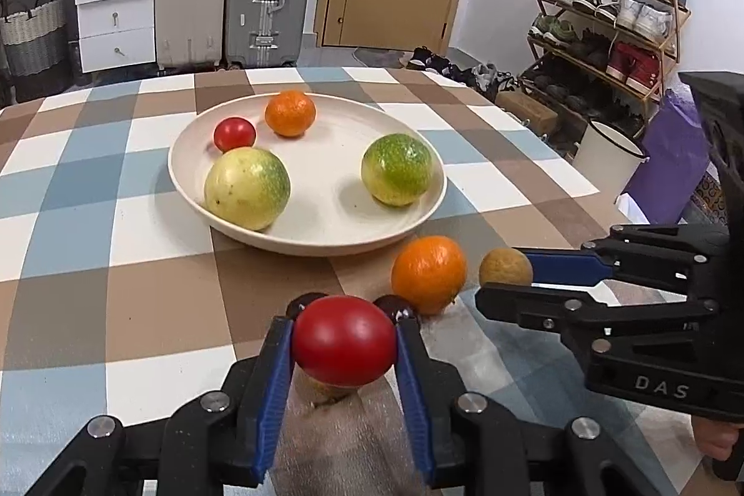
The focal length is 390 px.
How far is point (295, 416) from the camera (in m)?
0.167
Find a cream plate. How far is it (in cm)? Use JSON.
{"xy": [331, 213], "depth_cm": 28.0}
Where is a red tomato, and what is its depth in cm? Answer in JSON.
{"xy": [342, 338], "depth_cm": 11.0}
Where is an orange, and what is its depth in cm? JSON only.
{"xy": [432, 267], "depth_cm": 20.0}
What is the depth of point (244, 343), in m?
0.193
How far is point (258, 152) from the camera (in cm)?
22.8
